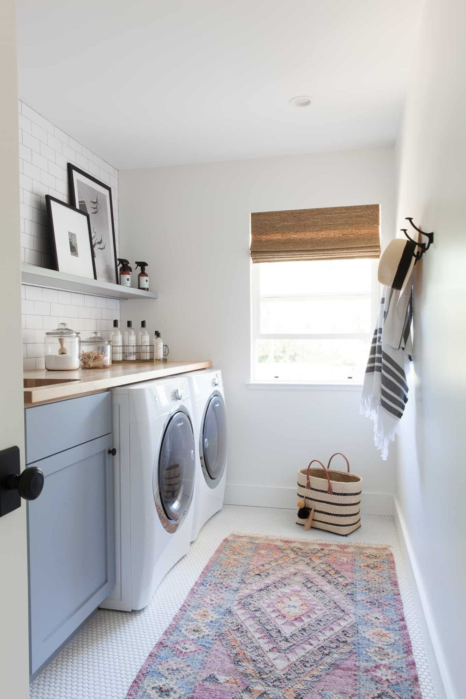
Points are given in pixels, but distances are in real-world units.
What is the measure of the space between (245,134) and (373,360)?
158 centimetres

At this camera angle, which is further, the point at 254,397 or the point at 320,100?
the point at 254,397

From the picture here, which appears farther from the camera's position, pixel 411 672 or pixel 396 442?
pixel 396 442

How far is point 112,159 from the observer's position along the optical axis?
3342mm

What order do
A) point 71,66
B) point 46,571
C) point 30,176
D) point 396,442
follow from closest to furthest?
point 46,571
point 71,66
point 30,176
point 396,442

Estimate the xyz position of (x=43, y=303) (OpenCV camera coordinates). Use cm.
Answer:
(-106, -26, 272)

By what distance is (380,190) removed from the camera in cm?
318

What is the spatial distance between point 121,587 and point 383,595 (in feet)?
3.75

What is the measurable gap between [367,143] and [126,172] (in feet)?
5.59

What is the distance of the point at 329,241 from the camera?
3.25 m

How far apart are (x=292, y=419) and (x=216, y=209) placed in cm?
155

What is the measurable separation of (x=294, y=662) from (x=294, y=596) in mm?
458

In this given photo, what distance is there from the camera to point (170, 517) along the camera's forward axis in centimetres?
223

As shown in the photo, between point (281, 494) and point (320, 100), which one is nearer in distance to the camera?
point (320, 100)

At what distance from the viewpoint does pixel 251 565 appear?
2.47 metres

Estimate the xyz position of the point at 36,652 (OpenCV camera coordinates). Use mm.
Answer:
(-607, 934, 1503)

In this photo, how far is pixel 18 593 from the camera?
31.9 inches

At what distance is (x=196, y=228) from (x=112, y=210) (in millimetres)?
605

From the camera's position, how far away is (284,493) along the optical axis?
10.9 feet

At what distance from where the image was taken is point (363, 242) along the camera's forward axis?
10.5 ft

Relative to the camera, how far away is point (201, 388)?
2738mm

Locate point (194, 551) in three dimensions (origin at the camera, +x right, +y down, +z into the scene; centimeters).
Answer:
(-21, 109, 262)

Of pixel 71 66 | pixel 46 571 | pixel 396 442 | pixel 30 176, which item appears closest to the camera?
pixel 46 571
